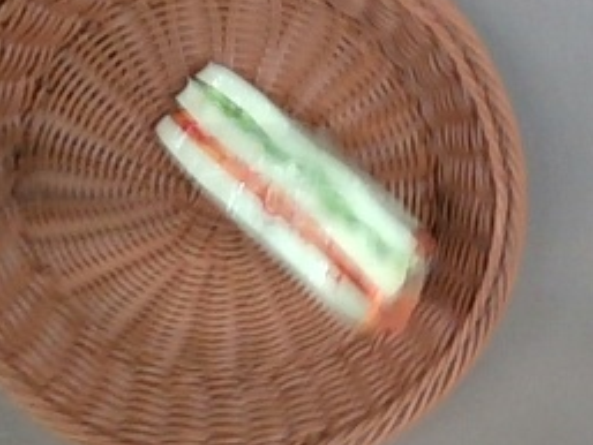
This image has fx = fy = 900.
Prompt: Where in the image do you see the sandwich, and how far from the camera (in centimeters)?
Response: <294, 194>, 39.5 cm

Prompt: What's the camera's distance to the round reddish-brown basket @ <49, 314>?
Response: roughly 48.5 cm

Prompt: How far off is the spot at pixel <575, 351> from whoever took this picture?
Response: roughly 51.3 cm

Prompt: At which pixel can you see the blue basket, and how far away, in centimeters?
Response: not in the image

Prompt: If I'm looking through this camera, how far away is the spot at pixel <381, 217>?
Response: roughly 38.3 cm

